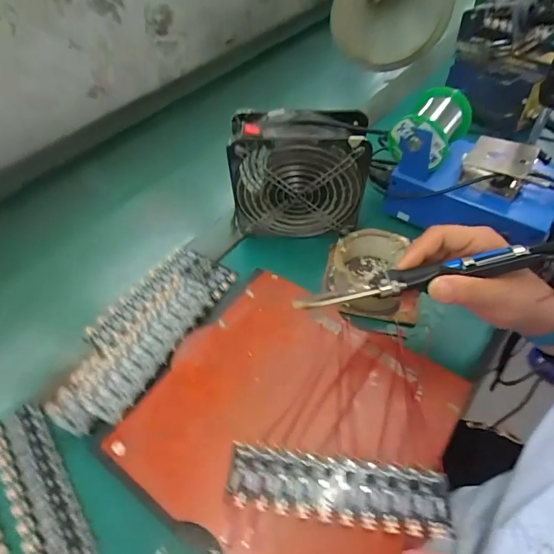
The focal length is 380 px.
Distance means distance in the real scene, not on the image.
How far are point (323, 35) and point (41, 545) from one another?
0.999 m

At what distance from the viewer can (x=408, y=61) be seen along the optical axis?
640mm

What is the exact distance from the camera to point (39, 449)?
348 mm

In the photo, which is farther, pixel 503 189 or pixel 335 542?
pixel 503 189

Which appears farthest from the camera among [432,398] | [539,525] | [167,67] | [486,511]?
[167,67]

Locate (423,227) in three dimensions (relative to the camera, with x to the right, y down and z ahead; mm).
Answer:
(191, -64, 498)

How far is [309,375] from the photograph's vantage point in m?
0.349

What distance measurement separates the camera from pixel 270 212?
464 millimetres

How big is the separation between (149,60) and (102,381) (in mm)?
717

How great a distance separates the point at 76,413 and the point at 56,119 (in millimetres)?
566

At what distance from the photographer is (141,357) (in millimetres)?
370

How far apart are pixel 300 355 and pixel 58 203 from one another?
47.8 centimetres

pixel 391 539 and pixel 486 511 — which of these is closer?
pixel 391 539

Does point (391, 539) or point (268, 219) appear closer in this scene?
point (391, 539)

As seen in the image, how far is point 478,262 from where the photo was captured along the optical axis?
29.7cm

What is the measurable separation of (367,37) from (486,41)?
0.638 feet

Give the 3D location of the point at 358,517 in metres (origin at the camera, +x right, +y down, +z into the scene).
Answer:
(0.059, 0.174, 0.277)

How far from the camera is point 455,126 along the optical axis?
0.449m

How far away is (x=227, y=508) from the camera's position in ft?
0.938

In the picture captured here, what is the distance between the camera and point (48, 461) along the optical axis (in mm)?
342

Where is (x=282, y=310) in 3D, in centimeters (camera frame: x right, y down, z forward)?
(0.6, 3.3, 38.3)

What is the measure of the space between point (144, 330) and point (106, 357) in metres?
0.042

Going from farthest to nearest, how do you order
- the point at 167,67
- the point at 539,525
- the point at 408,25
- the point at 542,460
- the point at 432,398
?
the point at 167,67 > the point at 408,25 > the point at 432,398 > the point at 542,460 > the point at 539,525
